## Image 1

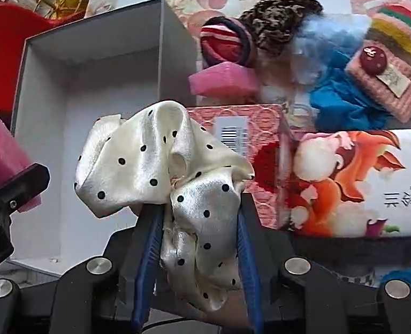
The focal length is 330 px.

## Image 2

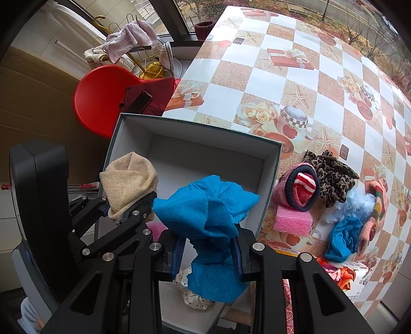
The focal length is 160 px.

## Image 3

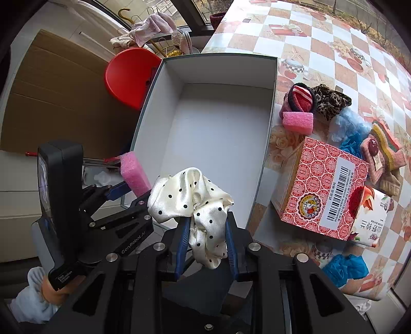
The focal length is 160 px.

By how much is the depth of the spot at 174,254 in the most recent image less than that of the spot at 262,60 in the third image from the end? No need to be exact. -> 0.29 m.
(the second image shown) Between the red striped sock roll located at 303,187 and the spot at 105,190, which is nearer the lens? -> The spot at 105,190.
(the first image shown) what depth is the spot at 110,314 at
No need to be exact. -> 0.07 m.
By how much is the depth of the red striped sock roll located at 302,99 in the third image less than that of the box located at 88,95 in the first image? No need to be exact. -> 0.24 m.
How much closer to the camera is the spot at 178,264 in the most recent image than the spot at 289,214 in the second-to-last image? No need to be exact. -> 0.10 m.
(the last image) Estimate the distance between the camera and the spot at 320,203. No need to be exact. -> 0.11 m.
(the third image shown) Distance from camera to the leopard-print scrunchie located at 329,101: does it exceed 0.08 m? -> Yes.
